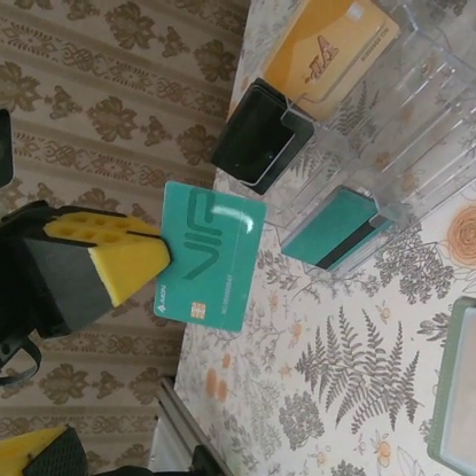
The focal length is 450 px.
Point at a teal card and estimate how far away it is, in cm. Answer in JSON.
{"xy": [211, 228], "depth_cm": 24.6}
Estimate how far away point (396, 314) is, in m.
0.336
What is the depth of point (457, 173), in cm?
30.6
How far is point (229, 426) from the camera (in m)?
0.542
